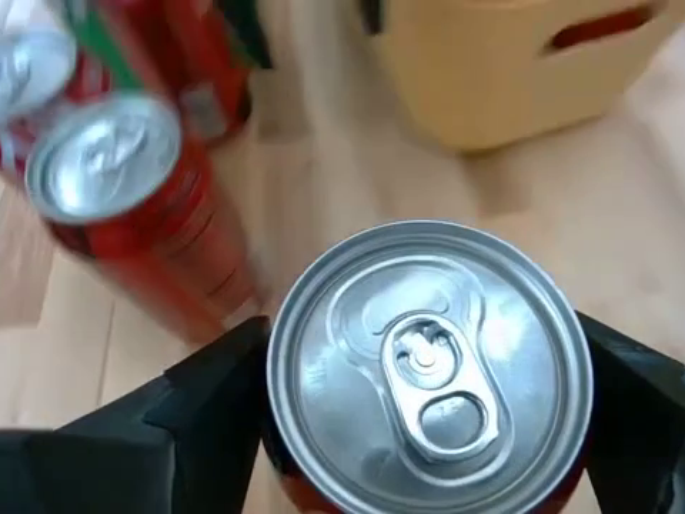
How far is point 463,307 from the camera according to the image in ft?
0.285

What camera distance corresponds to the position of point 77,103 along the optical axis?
182mm

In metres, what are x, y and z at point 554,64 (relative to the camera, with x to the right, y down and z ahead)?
(0.110, -0.099, 0.235)

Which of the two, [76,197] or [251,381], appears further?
[76,197]

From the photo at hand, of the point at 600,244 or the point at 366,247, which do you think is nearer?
the point at 366,247

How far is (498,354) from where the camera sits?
0.271 feet

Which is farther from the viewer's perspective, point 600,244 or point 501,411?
point 600,244

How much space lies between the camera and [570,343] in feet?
0.272

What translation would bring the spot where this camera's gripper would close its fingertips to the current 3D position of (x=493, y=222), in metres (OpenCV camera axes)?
(0.077, -0.040, 0.169)

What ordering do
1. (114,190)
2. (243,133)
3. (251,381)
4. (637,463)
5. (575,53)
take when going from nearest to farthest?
(637,463) < (251,381) < (114,190) < (575,53) < (243,133)

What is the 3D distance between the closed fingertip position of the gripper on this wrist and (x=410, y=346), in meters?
0.025

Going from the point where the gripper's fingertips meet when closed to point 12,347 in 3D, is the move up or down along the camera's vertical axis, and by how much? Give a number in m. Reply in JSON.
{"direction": "down", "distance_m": 0.032}

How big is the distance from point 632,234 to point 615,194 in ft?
0.094

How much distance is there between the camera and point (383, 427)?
0.257 feet

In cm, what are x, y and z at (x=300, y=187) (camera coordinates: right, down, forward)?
(-2.7, -4.5, 30.2)

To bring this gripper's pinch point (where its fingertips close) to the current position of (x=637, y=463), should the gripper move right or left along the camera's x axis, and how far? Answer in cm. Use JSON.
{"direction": "right", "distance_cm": 3.1}

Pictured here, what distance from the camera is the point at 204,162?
17.6 cm

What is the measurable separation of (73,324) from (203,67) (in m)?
0.168

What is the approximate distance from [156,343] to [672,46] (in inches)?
16.17

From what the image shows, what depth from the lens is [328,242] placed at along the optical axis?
0.281 m

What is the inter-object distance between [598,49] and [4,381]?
0.365 m

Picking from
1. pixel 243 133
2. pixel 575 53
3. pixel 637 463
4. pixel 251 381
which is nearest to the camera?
pixel 637 463

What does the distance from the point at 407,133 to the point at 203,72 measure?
0.443ft

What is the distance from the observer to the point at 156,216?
0.157 m

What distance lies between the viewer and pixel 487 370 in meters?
0.081

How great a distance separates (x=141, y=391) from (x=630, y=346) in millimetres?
84

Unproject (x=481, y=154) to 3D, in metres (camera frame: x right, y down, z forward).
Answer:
(0.092, -0.067, 0.302)
